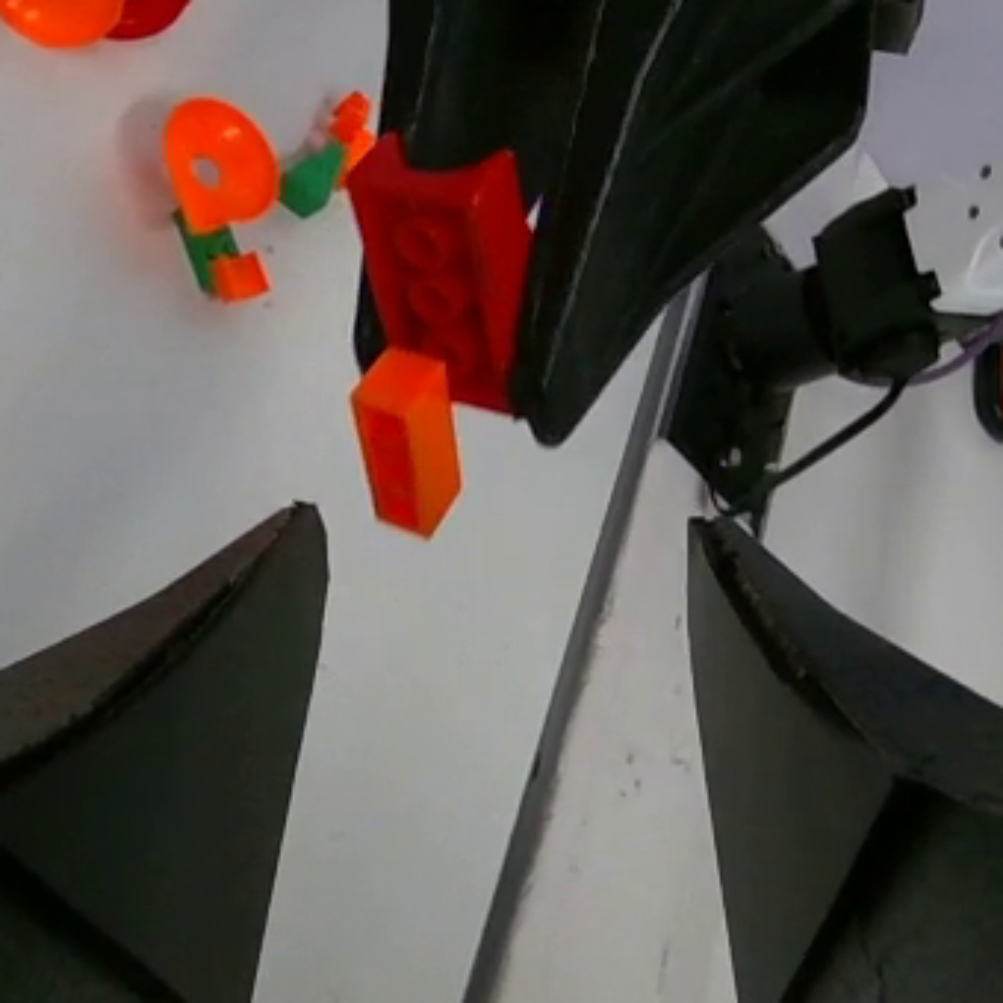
The small orange brick less wide than 0.03 m?
Answer: Yes
Please tell me the depth of the small orange brick as seen from the camera.
Answer: About 0.132 m
What would a ruler say the small orange brick is, lengthwise?
Answer: About 0.024 m
